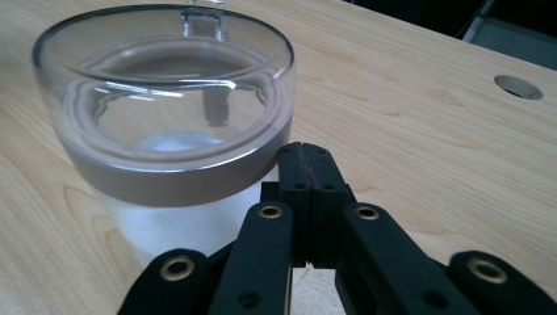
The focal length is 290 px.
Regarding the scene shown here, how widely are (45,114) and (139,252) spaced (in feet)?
0.502

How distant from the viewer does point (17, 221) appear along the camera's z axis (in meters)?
0.156

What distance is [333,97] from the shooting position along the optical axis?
0.266 metres

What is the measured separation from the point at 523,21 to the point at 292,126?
1.522 meters

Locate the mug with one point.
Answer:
(163, 131)

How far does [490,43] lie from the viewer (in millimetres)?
1300

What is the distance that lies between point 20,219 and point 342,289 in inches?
7.00

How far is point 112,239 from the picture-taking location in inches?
6.05

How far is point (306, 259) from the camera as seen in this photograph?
0.275 feet

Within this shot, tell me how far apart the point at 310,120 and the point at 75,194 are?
0.569 ft

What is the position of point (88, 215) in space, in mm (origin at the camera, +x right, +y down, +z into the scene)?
(-108, 33, 161)

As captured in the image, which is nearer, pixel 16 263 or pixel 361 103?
pixel 16 263

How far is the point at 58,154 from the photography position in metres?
0.190

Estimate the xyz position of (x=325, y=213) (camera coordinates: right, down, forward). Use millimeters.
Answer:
(13, 15, 79)

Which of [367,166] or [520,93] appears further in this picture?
[520,93]

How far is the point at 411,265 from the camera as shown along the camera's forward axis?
2.14 inches

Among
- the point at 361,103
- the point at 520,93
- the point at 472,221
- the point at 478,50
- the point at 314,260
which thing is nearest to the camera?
the point at 314,260

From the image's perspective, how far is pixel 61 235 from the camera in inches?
5.99
